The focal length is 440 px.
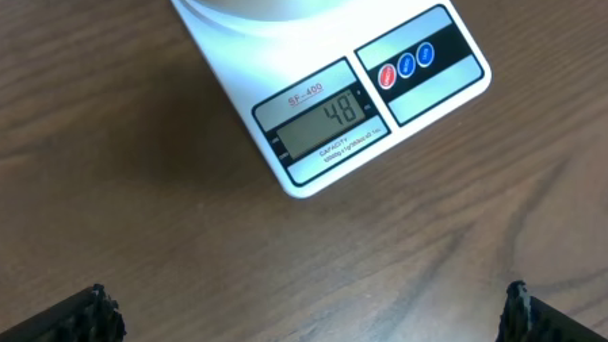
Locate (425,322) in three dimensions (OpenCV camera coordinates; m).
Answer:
(0.074, 0.092, 0.266)

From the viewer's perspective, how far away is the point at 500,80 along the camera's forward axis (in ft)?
0.967

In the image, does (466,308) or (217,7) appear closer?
(217,7)

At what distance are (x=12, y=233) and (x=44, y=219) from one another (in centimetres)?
1.9

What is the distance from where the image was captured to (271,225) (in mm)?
273

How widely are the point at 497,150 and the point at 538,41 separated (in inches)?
3.43

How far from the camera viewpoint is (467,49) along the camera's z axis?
0.278 metres

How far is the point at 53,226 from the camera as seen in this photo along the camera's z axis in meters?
0.269

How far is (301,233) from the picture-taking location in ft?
0.896

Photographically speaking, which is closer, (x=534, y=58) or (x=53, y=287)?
(x=53, y=287)

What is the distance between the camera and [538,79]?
0.296 metres

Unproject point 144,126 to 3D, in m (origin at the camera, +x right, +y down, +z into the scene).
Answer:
(-0.102, -0.029, 0.282)

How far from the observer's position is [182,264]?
267 mm

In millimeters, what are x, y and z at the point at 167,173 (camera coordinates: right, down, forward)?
(-85, 2, 277)

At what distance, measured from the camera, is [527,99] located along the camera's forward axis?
293mm

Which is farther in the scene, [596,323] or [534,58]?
[534,58]

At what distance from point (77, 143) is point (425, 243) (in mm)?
227

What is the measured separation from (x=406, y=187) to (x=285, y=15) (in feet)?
0.427

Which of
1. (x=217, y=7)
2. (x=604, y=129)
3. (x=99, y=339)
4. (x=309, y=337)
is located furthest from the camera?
(x=604, y=129)

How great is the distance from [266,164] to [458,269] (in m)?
0.137

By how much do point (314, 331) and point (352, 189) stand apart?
0.089 metres

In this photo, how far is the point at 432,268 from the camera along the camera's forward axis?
272 mm

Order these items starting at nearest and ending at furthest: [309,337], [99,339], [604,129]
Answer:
[99,339]
[309,337]
[604,129]
